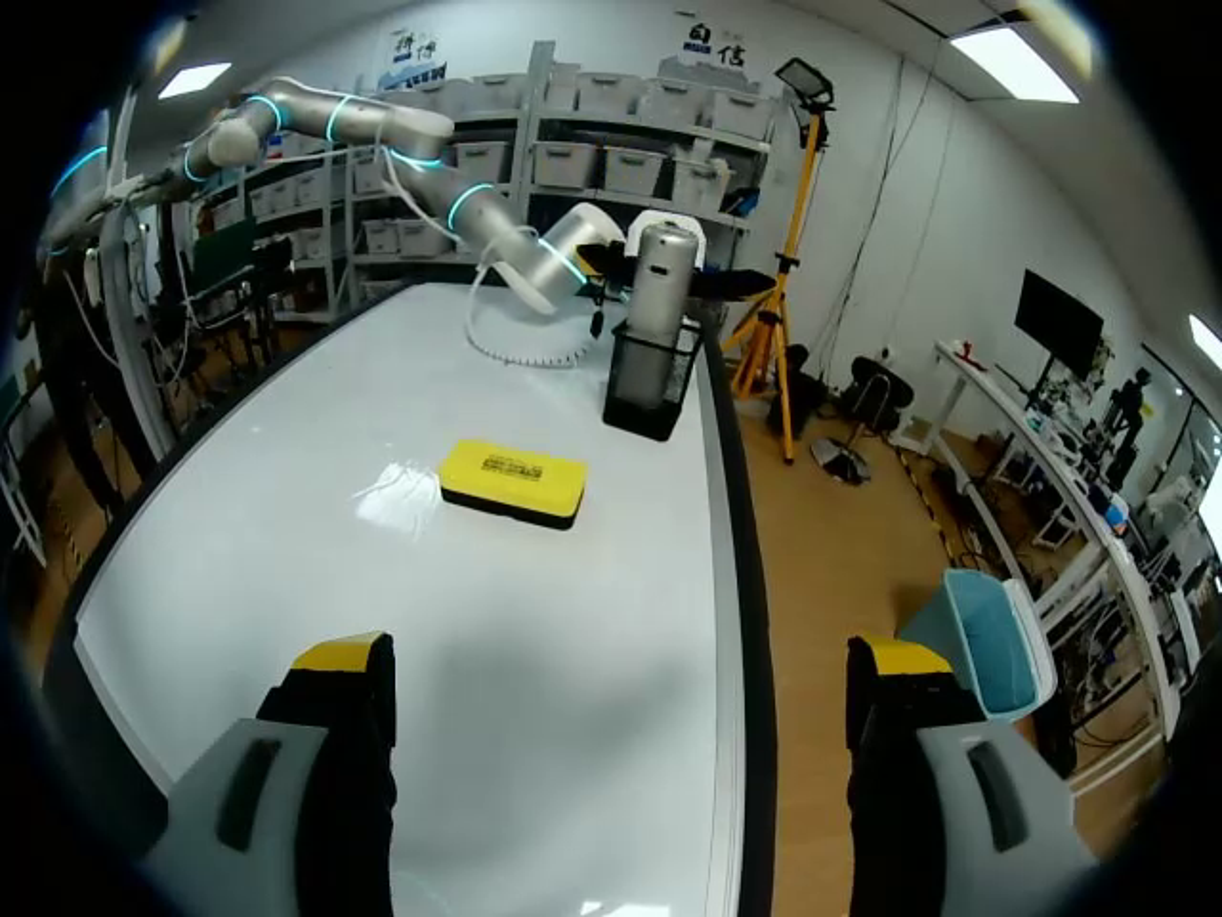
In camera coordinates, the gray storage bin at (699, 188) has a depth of 156.0 cm.
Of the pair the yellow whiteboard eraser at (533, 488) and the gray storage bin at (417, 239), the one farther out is the gray storage bin.
